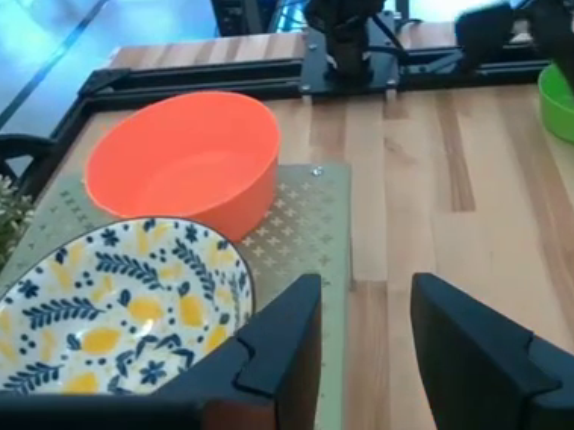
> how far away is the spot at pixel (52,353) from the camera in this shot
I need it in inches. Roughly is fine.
9 inches.
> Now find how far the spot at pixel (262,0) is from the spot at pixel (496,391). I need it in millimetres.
2234 millimetres.
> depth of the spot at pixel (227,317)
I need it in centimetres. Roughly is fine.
24 centimetres.
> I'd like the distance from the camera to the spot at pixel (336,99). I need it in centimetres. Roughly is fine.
64 centimetres.
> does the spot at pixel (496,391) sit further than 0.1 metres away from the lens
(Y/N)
N.
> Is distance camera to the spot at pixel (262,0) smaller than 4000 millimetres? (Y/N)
Y.
